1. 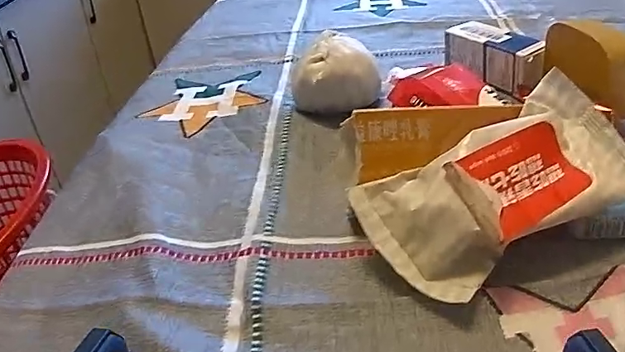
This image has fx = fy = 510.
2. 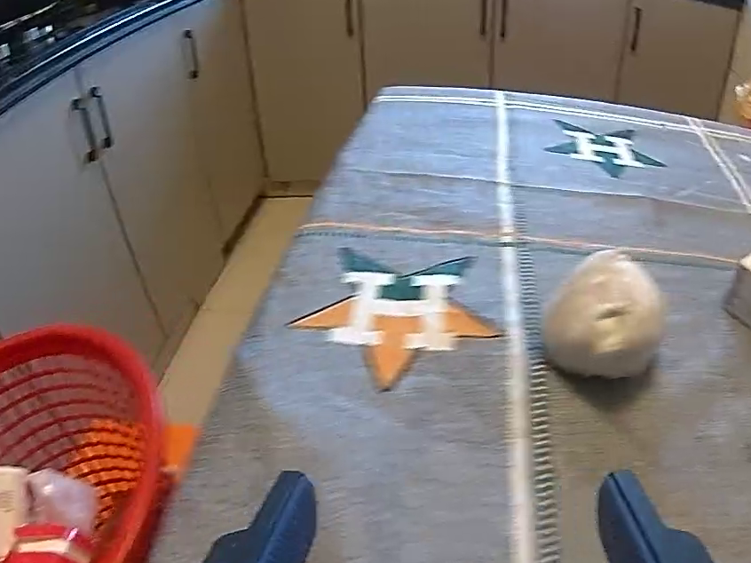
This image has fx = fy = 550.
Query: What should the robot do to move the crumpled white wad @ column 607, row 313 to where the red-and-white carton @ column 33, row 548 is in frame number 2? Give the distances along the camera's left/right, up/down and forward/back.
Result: Left: 11.6 in, down: 4.9 in and back: 0.4 in.
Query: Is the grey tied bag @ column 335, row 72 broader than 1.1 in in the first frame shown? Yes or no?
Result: Yes.
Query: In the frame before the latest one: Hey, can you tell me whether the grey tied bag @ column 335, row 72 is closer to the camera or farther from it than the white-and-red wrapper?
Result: Farther.
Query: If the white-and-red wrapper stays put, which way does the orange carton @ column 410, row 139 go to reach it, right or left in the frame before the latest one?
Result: Right.
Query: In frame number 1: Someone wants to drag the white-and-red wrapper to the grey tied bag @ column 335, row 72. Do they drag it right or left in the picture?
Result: Left.
